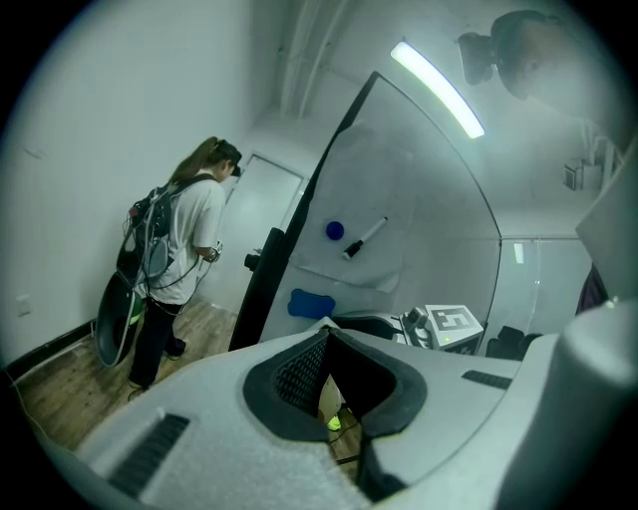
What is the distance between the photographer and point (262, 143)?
6.515 ft

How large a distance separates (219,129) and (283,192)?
1217mm

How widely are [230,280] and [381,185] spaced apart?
2.369 metres

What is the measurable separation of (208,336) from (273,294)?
1793 mm

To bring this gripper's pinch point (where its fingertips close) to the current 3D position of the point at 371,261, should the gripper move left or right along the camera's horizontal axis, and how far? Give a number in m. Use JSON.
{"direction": "right", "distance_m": 0.079}

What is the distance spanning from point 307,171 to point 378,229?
2.366 meters

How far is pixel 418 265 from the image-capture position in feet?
1.009

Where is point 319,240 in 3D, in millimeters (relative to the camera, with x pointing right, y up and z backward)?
(-5, 22, -231)

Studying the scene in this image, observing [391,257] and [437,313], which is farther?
[391,257]

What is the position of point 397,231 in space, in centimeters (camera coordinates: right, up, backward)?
(14.8, 4.7, -28.1)

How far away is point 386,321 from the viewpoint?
206 millimetres

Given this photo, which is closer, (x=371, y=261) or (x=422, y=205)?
(x=371, y=261)

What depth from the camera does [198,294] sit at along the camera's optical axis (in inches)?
74.41

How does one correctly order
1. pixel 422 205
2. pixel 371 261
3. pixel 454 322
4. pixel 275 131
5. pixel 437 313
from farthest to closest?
pixel 275 131 > pixel 422 205 > pixel 371 261 > pixel 437 313 > pixel 454 322

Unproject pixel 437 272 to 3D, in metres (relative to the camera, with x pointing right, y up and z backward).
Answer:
(0.297, -0.045, -0.336)

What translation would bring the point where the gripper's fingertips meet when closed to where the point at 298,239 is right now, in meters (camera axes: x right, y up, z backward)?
(-0.043, 0.076, -0.108)

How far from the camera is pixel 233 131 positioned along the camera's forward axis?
5.138 feet

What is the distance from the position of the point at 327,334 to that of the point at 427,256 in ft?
1.088

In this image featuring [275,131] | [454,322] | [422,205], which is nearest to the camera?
[454,322]

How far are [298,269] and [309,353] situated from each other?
152 mm

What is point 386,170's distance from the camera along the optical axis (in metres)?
0.262

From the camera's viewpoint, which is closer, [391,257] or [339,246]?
[339,246]

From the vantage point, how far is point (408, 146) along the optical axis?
0.977ft

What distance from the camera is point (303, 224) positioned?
0.219 meters

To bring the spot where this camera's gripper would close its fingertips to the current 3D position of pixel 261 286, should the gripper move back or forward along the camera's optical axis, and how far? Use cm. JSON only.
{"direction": "forward", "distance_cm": 9.3}

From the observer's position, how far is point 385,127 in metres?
0.274

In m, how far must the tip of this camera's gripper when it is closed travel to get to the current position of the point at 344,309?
0.151
